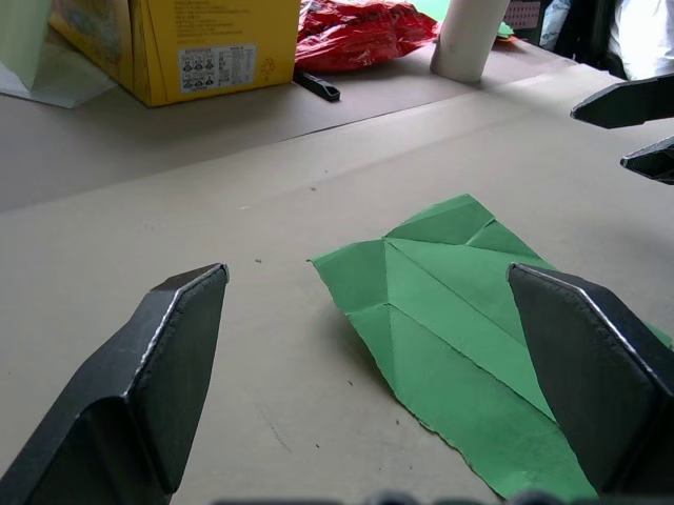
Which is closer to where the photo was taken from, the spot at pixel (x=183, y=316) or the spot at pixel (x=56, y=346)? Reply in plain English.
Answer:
The closer one is the spot at pixel (x=183, y=316).
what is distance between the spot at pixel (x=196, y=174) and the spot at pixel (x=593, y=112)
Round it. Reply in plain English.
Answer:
Close to 27 centimeters.
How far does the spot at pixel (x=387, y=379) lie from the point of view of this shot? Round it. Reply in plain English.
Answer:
I'd estimate 17 centimeters.
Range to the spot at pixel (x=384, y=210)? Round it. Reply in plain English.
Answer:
I'd say 26 centimeters.
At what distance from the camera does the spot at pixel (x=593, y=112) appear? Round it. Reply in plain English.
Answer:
Its depth is about 28 centimeters.
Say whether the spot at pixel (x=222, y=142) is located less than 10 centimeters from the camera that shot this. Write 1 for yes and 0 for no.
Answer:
0
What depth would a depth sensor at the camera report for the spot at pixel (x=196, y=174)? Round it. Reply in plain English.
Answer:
26 centimeters, roughly.
